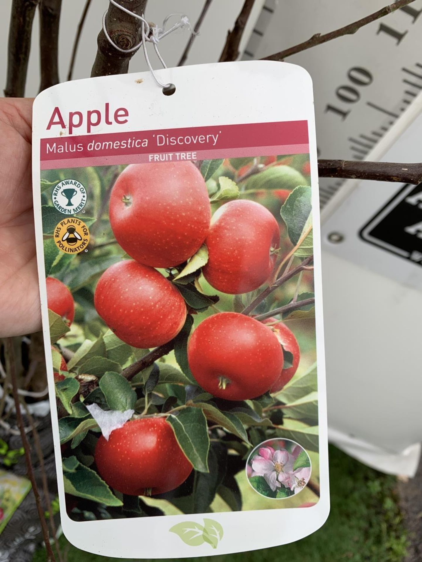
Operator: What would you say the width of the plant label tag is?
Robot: Looks like 3.8 in.
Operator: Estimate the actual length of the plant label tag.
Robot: About 6.7 in.
